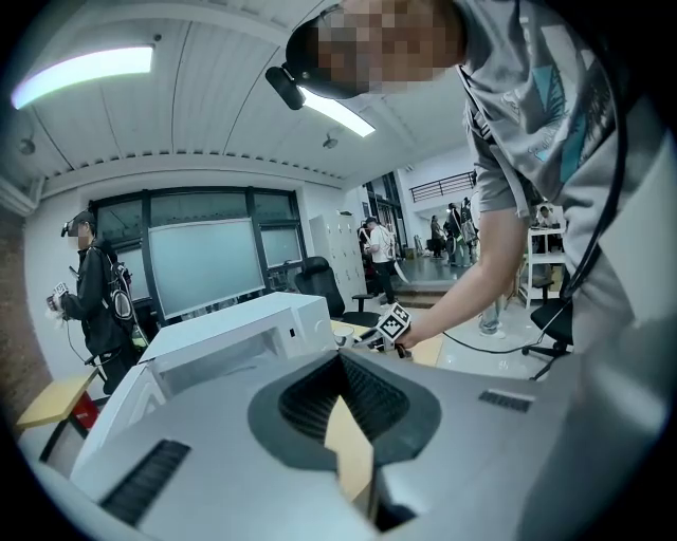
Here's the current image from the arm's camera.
- Estimate the true distance between pixel x=223, y=282 and pixel x=249, y=265.
- Approximately 0.51 meters.
- Okay, pixel x=193, y=292 versus pixel x=223, y=282: which one's closer to the camera?
- The closer one is pixel x=193, y=292.
- What's the range from the camera to pixel x=212, y=185?
- Roughly 2.09 meters.
